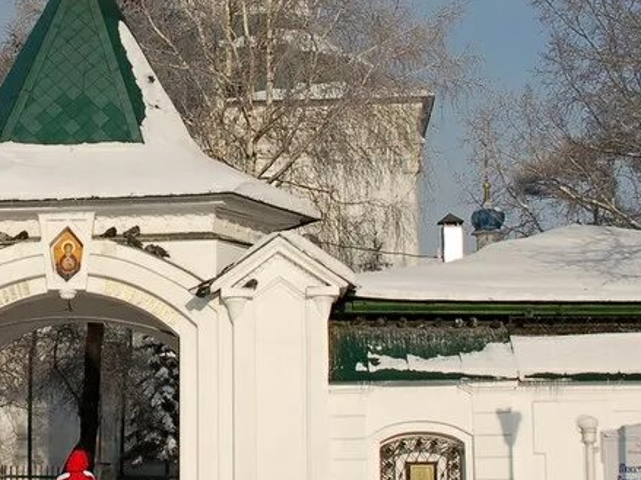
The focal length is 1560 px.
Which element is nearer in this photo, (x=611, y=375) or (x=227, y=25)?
(x=611, y=375)

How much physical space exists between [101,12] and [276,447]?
20.8 ft

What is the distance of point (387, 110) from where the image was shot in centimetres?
2554

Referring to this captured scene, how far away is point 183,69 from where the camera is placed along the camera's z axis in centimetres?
2647

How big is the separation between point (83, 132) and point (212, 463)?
4.46m

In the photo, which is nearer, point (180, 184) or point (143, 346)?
point (180, 184)

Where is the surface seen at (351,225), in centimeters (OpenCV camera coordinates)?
(51, -25, 2711)

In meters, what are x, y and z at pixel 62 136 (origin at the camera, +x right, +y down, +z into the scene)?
(-3.13, -1.26, 18.81)

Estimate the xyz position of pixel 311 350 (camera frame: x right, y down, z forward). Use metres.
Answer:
(-0.10, 1.19, 17.05)

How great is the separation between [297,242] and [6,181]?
3397 mm

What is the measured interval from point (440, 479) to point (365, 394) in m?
1.25

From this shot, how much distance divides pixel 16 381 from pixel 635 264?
1003 inches

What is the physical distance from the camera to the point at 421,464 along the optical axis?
17.4 metres

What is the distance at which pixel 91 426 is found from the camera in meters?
28.3

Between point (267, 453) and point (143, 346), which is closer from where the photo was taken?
point (267, 453)

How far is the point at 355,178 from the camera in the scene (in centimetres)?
2660

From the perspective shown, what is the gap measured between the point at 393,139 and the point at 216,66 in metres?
3.14

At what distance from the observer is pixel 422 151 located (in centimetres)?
2675

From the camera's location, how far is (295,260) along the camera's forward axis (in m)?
17.0

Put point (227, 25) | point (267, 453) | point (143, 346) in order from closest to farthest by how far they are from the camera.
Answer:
point (267, 453) → point (227, 25) → point (143, 346)

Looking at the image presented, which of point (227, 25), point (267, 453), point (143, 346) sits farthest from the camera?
point (143, 346)

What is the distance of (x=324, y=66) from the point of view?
84.3 feet

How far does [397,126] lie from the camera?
2585cm
